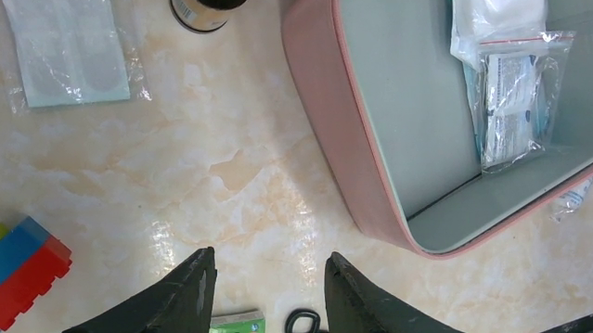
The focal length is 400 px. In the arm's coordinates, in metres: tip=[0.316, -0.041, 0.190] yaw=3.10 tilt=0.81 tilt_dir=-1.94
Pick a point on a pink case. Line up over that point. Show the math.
Pink case: at (313, 33)
Going straight down, the gripper lands at: (196, 211)
Error right in the image ≈ 0.070 m
Error up in the image ≈ 0.122 m
Image right, in the arm's axes = (cos(yaw), sin(yaw)) = (cos(3.10), sin(3.10)) = (-0.999, 0.042)
Image up, in the arm's axes = (-sin(yaw), cos(yaw)) = (-0.042, -0.999)
Move = error right * image right + error up * image up = 0.070 * (-0.999, 0.042) + 0.122 * (-0.042, -0.999) = (-0.075, -0.119) m
New position = tip + move = (0.316, -0.041) + (-0.075, -0.119) = (0.241, -0.160) m
Length of the move = sqrt((-0.075)^2 + (-0.119)^2) = 0.141 m
Lined up before moving (within 0.02 m)? 0.141 >= 0.02, so no
